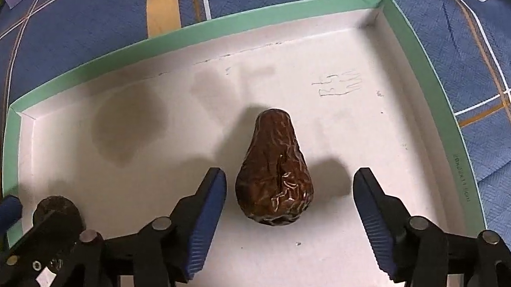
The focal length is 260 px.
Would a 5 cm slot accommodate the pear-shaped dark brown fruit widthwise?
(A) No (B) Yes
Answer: B
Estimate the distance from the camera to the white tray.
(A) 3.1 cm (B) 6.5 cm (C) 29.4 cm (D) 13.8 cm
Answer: D
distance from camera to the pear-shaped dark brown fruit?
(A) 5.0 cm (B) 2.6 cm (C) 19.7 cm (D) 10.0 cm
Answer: D
